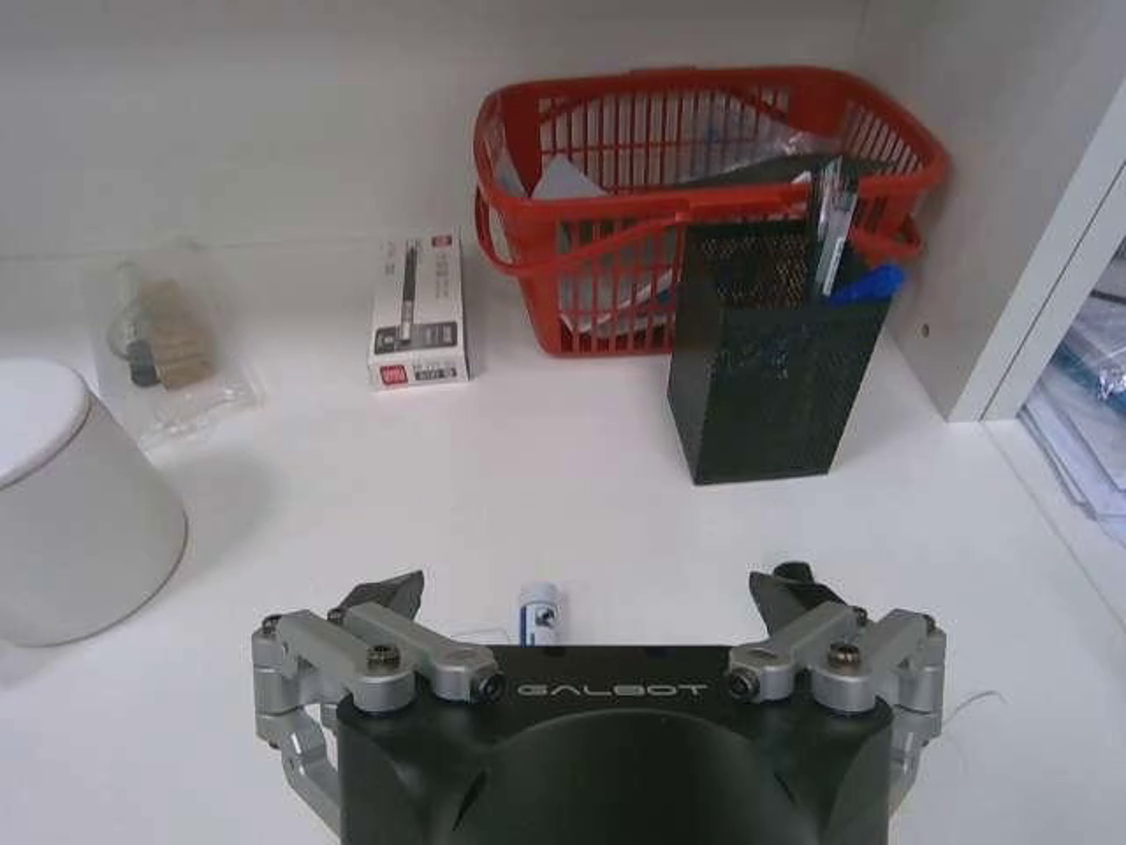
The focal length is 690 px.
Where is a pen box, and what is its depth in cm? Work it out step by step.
Pixel: (419, 315)
Endpoints: (373, 315), (464, 307)
Apparent size = sqrt((464 - 373)**2 + (315 - 307)**2) = 91 px
Physical size ~ 5.7 cm
Depth = focal length * physical size / apparent size = 690 * 5.7 / 91 = 43.2 cm
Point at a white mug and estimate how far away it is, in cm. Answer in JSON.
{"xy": [71, 502], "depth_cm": 27.1}
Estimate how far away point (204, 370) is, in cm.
42.9
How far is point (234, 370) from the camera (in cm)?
43.2
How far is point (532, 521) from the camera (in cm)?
34.3
